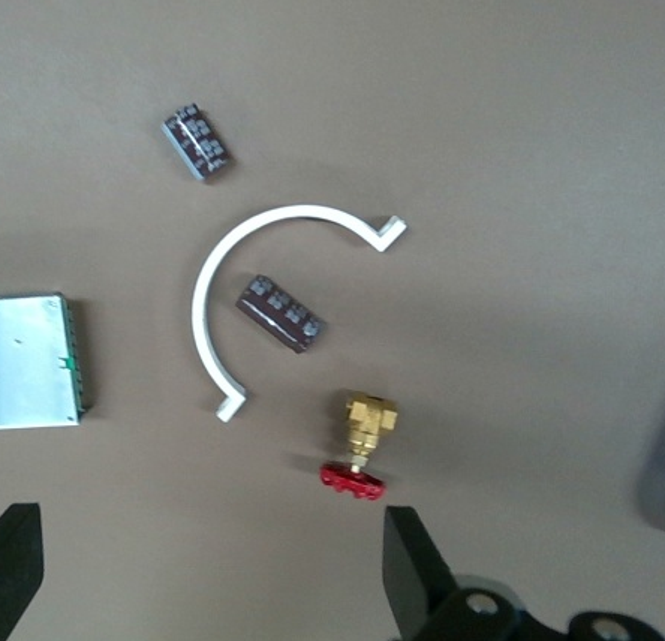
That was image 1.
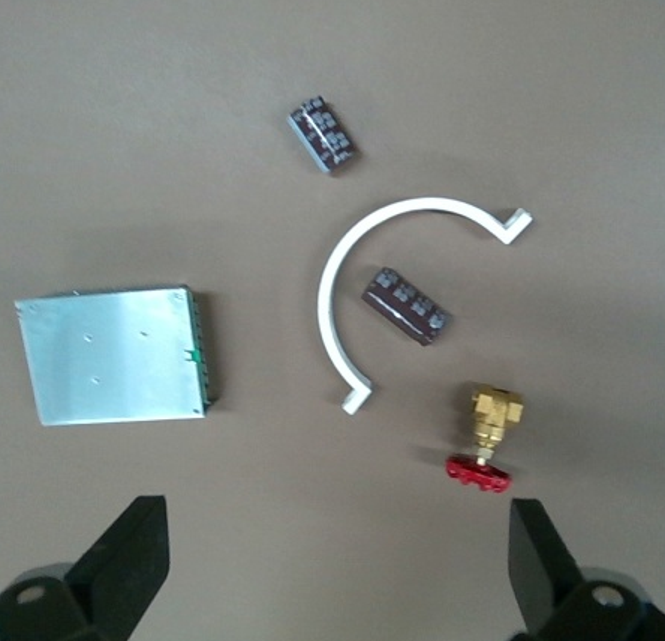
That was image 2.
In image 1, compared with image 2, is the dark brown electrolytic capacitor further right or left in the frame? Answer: left
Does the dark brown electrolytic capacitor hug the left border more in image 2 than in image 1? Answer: no
